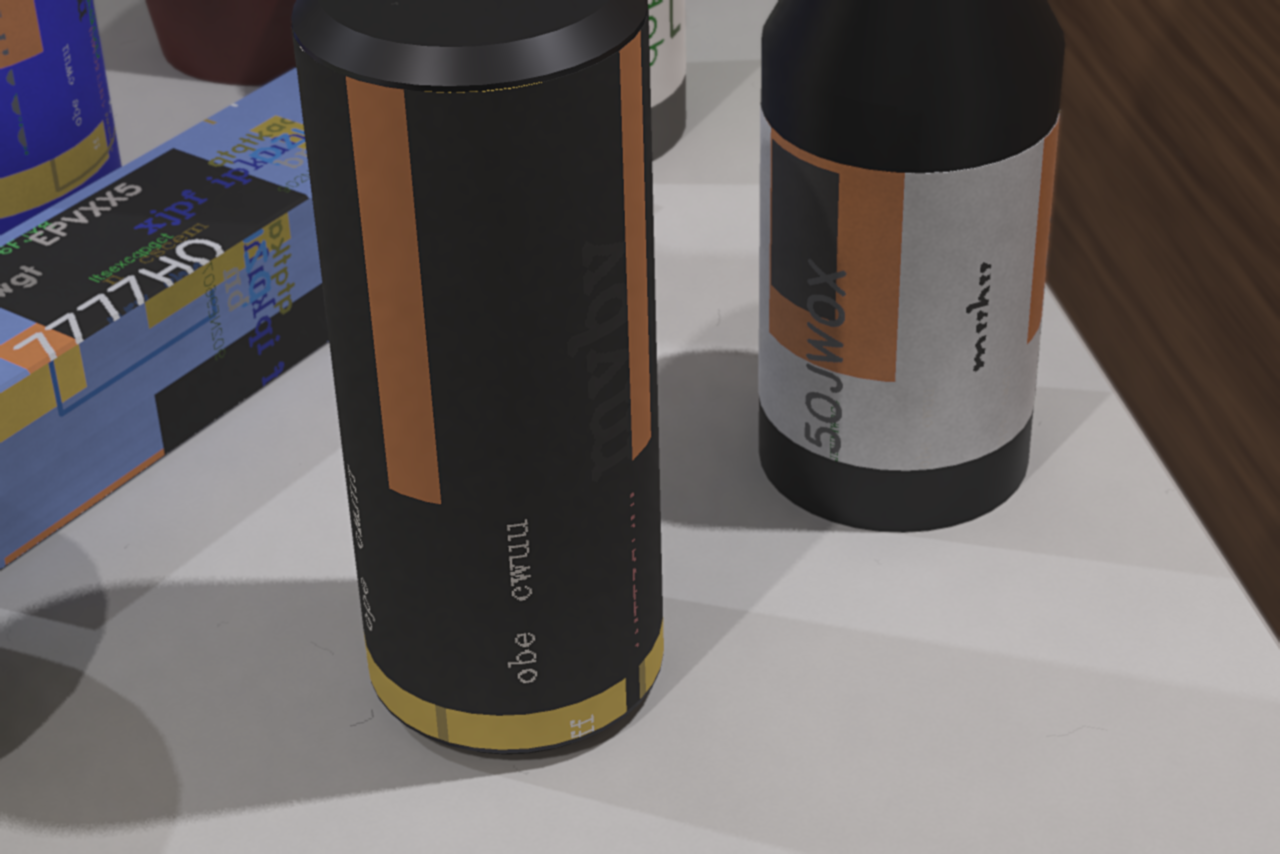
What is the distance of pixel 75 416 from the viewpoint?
0.453 metres

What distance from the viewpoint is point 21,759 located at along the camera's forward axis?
40.7cm

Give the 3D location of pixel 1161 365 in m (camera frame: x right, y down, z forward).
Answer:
(0.215, -0.025, 0.968)

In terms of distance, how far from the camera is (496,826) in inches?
15.37

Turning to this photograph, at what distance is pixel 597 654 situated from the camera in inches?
15.47

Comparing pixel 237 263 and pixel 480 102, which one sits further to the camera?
pixel 237 263

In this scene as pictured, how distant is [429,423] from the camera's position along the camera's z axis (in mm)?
362

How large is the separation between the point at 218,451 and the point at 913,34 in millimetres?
172

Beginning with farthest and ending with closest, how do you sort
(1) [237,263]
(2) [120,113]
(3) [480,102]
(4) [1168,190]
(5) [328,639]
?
(4) [1168,190]
(2) [120,113]
(1) [237,263]
(5) [328,639]
(3) [480,102]

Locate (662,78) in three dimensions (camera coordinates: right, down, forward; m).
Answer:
(0.005, -0.085, 0.568)

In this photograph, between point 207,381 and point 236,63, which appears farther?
point 236,63

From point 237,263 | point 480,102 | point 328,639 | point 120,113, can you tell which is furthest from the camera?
point 120,113

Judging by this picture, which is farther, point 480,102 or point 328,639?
point 328,639

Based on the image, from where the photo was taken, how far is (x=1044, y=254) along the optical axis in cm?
43.7

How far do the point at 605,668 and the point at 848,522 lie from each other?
78 millimetres

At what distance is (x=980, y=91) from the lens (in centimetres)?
40.1

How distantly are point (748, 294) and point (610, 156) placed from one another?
0.605 feet

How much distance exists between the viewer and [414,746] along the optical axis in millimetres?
407

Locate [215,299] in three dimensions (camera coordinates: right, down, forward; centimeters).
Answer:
(-8.6, -2.6, 47.7)

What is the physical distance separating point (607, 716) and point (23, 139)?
0.633 ft

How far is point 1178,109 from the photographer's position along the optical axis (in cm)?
91.4

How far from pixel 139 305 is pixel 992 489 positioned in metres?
0.170

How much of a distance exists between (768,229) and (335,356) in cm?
10.0
